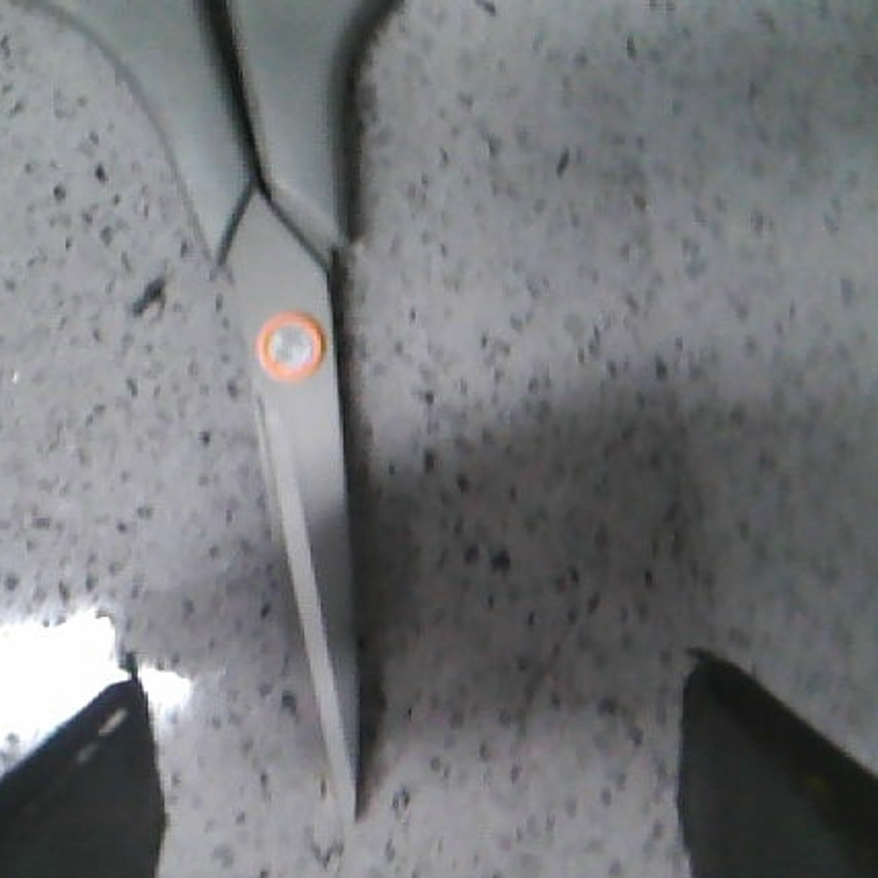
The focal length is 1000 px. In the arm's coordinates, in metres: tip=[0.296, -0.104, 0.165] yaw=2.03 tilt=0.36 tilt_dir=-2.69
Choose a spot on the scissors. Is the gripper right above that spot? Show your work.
Scissors: at (239, 81)
Going straight down, the gripper lands at: (420, 654)
Error right in the picture ~ -0.026 m
Error up in the picture ~ 0.096 m
Picture right, in the arm's axes = (cos(yaw), sin(yaw)) = (cos(2.03), sin(2.03)) = (-0.443, 0.896)
Picture up, in the arm's axes = (-sin(yaw), cos(yaw)) = (-0.896, -0.443)
Move = error right * picture right + error up * picture up = -0.026 * (-0.443, 0.896) + 0.096 * (-0.896, -0.443) = (-0.074, -0.066) m
New position = tip + move = (0.296, -0.104) + (-0.074, -0.066) = (0.222, -0.170) m
Distance to move = sqrt((-0.074)**2 + (-0.066)**2) = 0.099 m
Lined up (within 0.02 m)? 0.099 >= 0.02, so no
